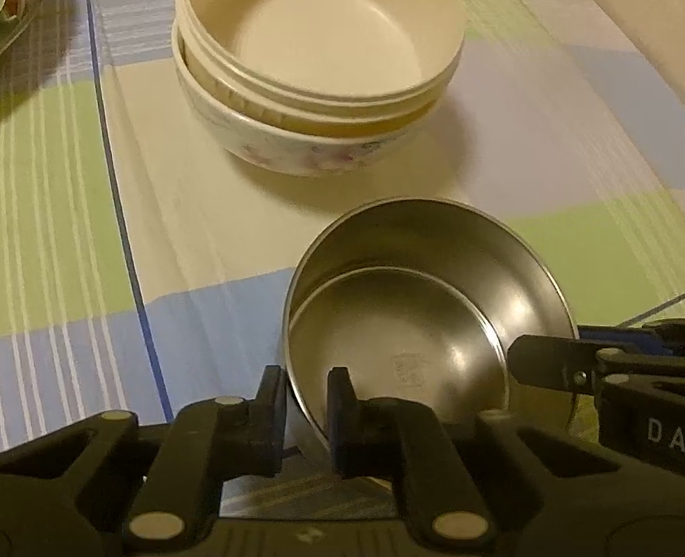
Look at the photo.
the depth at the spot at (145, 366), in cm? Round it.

20

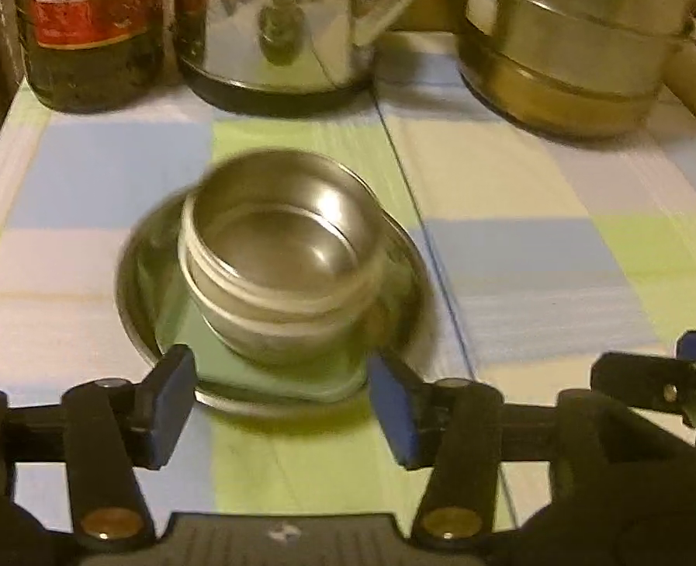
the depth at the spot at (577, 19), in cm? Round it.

48

